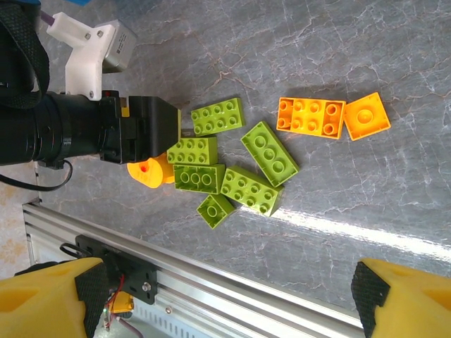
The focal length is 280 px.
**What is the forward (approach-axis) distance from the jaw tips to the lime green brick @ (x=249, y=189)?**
Around 0.185 meters.

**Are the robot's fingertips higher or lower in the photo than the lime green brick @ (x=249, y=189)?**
Lower.

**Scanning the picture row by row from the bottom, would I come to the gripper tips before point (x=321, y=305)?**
No.

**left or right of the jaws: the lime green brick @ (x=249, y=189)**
Right.

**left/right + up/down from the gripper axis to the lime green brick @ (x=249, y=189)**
0.022 meters to the right / 0.078 meters down.

